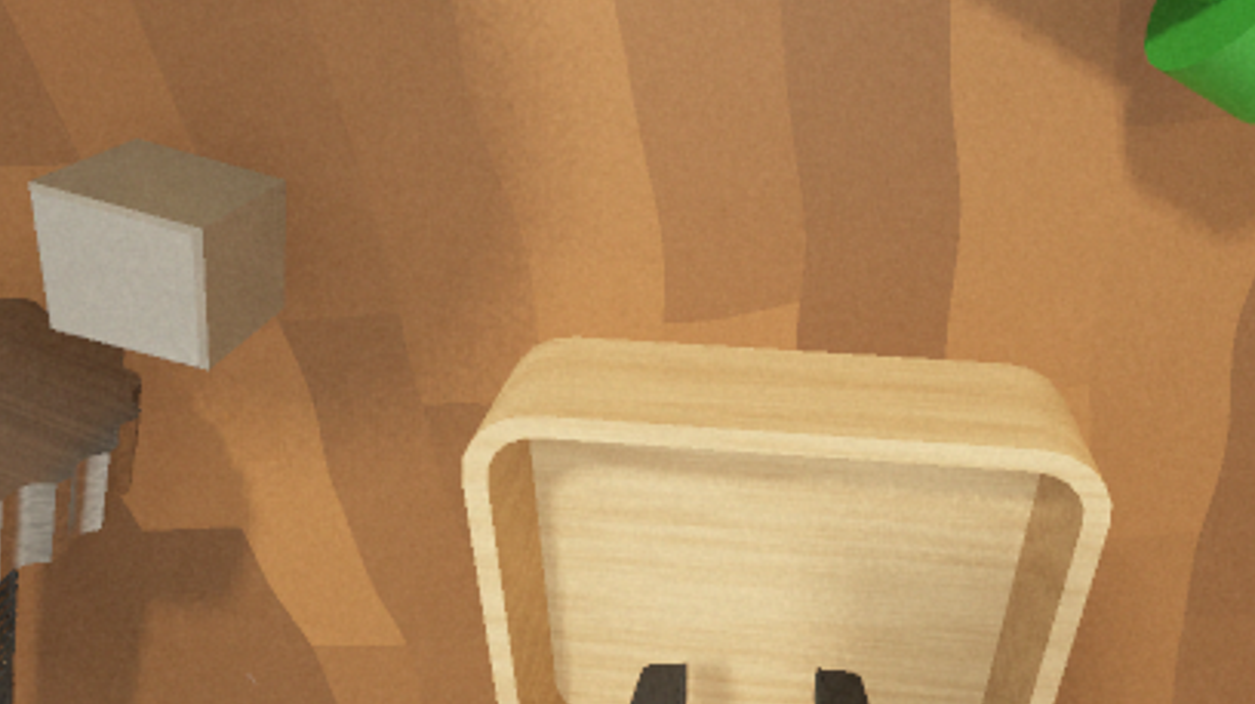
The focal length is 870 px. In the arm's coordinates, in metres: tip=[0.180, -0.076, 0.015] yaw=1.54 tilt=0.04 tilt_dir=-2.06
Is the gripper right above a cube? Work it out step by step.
Cube: at (161, 250)
Where the gripper would land: (758, 575)
Offset right in the picture ≈ -0.077 m
Offset up in the picture ≈ 0.067 m
Picture right, in the arm's axes = (cos(yaw), sin(yaw)) = (cos(1.54), sin(1.54)) = (0.031, 1.000)
Picture up, in the arm's axes = (-sin(yaw), cos(yaw)) = (-1.000, 0.031)
Move = offset right · picture right + offset up · picture up = -0.077 · (0.031, 1.000) + 0.067 · (-1.000, 0.031) = (-0.069, -0.075) m
New position = tip + move = (0.180, -0.076) + (-0.069, -0.075) = (0.111, -0.151) m
Distance to move = √((-0.069)² + (-0.075)²) = 0.102 m
Lined up (within 0.02 m)? 0.102 ≥ 0.02, so no
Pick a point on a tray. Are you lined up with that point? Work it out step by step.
Tray: at (782, 570)
Where the gripper would land: (758, 575)
Offset right in the picture ≈ 0.004 m
Offset up in the picture ≈ 0.002 m
Picture right, in the arm's axes = (cos(yaw), sin(yaw)) = (cos(1.54), sin(1.54)) = (0.031, 1.000)
Picture up, in the arm's axes = (-sin(yaw), cos(yaw)) = (-1.000, 0.031)
Move = offset right · picture right + offset up · picture up = 0.004 · (0.031, 1.000) + 0.002 · (-1.000, 0.031) = (-0.002, 0.004) m
New position = tip + move = (0.180, -0.076) + (-0.002, 0.004) = (0.178, -0.072) m
Distance to move = √((-0.002)² + 0.004²) = 0.004 m
Lined up (within 0.02 m)? 0.004 < 0.02, so yes
